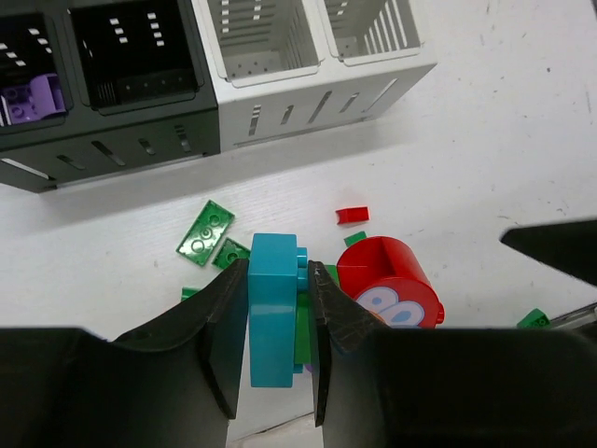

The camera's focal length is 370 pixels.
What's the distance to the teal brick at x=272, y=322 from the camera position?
Roughly 0.146 m
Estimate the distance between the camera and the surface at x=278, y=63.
Roughly 0.395 m
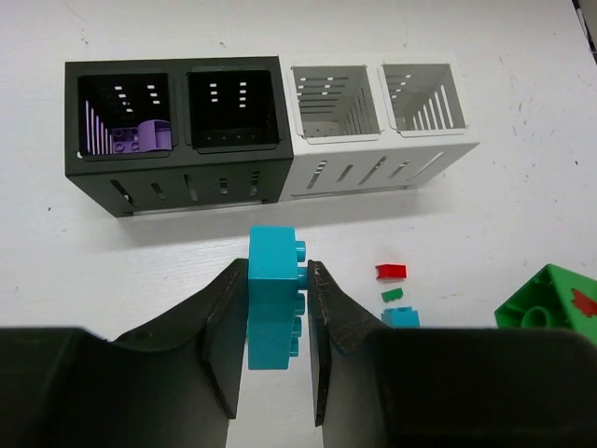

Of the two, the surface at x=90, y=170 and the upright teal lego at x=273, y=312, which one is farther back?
The surface at x=90, y=170
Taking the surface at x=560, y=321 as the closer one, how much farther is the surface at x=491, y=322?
Roughly 0.337 m
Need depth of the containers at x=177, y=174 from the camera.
Roughly 0.320 m
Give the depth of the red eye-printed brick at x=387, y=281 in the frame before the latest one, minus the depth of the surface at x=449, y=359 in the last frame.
0.107 m
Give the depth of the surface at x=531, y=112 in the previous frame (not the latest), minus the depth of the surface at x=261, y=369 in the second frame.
0.301 m
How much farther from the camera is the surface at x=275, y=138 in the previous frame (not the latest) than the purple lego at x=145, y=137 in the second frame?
0.054 m
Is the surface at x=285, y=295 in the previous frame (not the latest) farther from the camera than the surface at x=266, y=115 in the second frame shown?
No
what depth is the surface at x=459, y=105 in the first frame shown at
Roughly 0.455 m
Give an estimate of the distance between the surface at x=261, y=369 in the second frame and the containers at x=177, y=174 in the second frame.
Roughly 0.205 m
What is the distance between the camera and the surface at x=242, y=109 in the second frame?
Roughly 0.398 m
